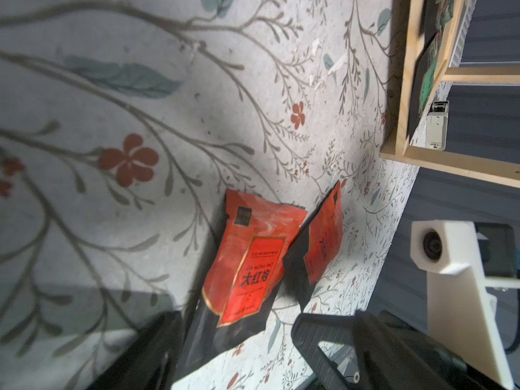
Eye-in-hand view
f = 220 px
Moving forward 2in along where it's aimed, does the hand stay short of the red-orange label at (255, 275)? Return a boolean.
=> False
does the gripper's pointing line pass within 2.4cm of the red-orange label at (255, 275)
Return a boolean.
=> True
